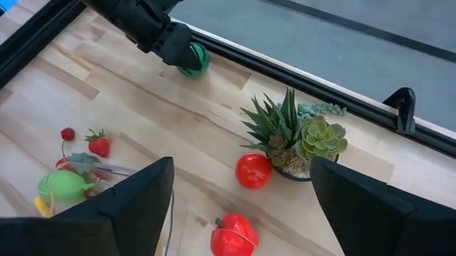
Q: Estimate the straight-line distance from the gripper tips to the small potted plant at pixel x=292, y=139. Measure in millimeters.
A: About 205 mm.
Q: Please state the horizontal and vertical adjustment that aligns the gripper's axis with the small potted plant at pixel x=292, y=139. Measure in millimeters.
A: 74 mm right and 64 mm down.
